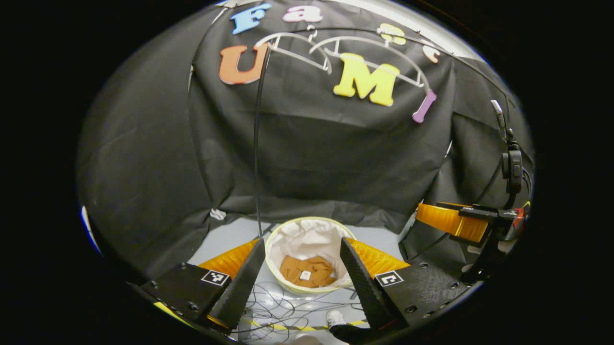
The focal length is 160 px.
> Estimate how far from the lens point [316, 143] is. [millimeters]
783mm
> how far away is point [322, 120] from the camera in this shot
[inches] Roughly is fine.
28in
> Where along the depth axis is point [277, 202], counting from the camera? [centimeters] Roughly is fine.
101cm
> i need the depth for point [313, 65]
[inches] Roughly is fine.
21in
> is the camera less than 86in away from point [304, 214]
Yep
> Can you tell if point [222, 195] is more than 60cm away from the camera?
Yep
